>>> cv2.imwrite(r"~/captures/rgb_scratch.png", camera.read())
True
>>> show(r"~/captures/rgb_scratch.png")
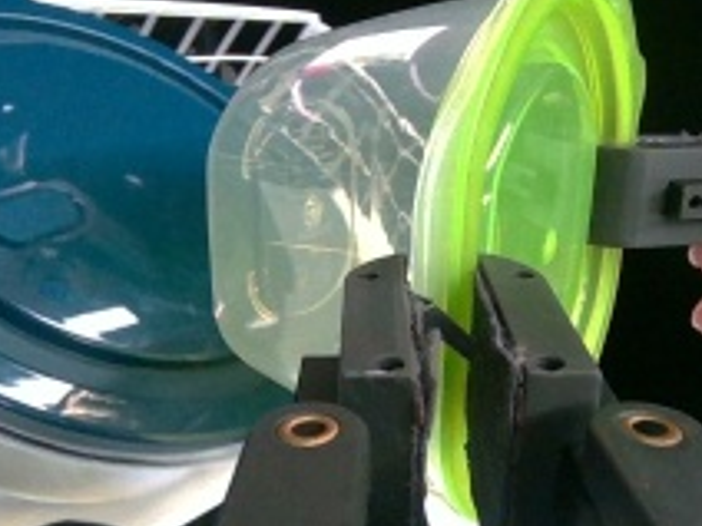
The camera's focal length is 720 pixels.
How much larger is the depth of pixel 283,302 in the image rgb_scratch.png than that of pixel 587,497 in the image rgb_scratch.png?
9.7 centimetres
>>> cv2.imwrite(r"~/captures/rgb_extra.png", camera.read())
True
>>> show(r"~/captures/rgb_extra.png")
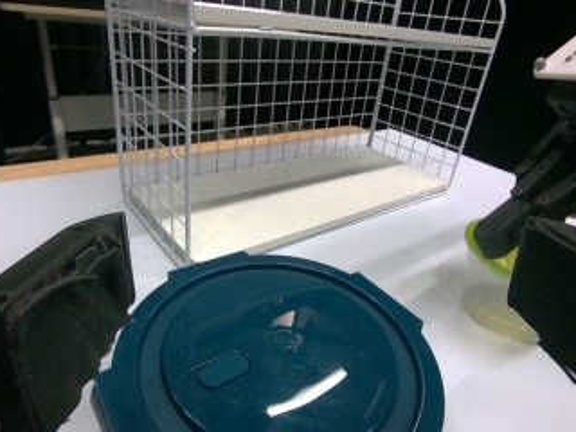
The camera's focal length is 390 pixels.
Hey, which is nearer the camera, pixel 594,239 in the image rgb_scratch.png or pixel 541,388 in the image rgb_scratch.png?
pixel 541,388 in the image rgb_scratch.png
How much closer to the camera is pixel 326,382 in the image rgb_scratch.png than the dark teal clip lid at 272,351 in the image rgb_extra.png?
9.0 centimetres
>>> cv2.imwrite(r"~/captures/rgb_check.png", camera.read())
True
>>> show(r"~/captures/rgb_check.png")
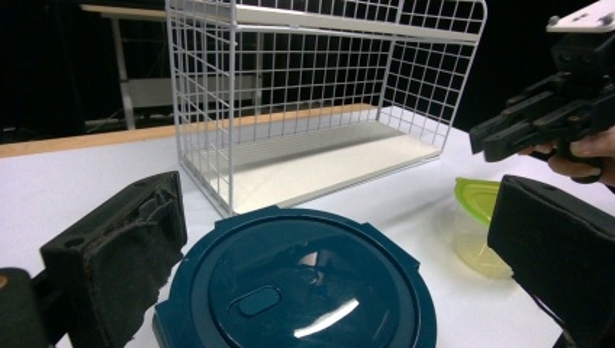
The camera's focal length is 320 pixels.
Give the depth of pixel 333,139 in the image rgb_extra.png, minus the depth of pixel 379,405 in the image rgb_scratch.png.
63.5 centimetres
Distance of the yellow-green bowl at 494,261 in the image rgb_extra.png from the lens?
28.3 centimetres
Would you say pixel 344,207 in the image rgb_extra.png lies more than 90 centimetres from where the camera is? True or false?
false
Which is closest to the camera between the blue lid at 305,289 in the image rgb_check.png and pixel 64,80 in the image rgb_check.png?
the blue lid at 305,289 in the image rgb_check.png
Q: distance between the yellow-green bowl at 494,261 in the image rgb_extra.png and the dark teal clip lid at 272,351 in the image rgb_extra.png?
19.0 centimetres
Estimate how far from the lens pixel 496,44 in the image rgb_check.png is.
108.2 centimetres
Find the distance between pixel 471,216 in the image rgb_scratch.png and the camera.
11.3 centimetres
